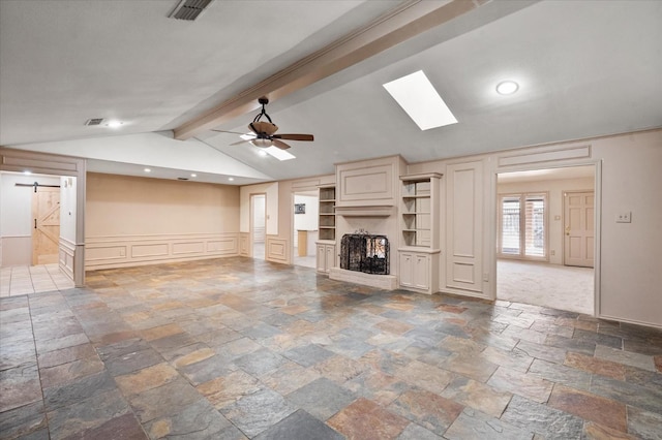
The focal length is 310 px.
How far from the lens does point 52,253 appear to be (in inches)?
344

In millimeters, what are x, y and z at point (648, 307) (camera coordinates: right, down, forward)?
(4101, 1131, 4043)

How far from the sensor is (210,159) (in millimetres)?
7852

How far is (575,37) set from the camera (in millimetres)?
2865

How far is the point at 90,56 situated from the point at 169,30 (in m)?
0.68

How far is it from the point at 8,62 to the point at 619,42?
496 centimetres

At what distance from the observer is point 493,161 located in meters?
5.28

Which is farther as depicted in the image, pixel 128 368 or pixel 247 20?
pixel 128 368

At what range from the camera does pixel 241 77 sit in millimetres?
3814

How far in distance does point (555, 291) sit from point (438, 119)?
4071 mm

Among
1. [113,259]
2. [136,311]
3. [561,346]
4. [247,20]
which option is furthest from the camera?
[113,259]

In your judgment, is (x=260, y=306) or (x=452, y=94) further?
(x=260, y=306)

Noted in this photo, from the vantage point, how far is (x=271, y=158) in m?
7.88

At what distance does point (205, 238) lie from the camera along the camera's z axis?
33.2 feet

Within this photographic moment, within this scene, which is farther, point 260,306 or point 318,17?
point 260,306

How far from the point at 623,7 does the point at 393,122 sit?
9.26 feet

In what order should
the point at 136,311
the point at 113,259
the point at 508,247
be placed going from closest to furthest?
the point at 136,311 → the point at 113,259 → the point at 508,247

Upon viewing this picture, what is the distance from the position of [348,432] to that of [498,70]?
374 centimetres

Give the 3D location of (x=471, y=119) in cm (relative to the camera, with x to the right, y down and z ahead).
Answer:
(201, -145, 448)

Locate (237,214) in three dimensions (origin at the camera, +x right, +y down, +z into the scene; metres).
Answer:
(-3.28, -0.20, 10.96)

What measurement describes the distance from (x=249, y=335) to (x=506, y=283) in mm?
5528

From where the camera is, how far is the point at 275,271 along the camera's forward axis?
7.89m

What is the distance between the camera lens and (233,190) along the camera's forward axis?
35.6 ft
